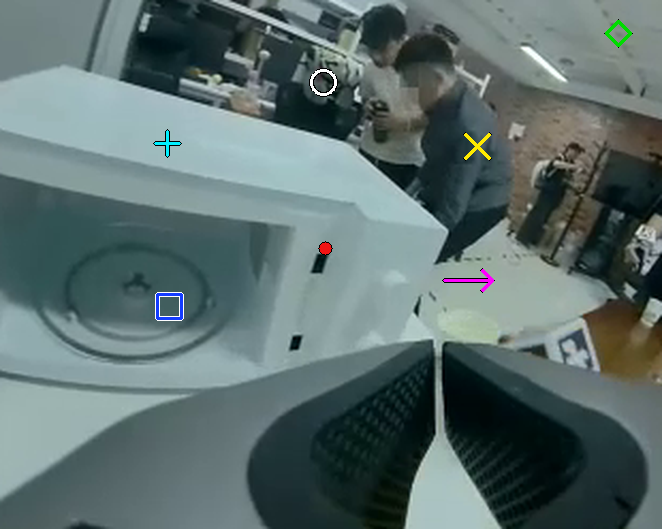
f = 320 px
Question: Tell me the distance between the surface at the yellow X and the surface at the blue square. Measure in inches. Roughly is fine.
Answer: About 37 in

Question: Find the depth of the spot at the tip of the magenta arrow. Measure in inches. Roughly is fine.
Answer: About 105 in

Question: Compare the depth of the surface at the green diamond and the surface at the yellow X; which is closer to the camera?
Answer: The surface at the yellow X

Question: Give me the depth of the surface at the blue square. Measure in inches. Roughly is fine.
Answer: About 17 in

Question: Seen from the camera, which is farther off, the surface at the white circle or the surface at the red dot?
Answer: The surface at the white circle

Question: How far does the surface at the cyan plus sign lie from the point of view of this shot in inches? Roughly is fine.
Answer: About 11 in

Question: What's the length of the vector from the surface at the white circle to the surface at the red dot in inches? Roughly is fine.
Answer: About 59 in

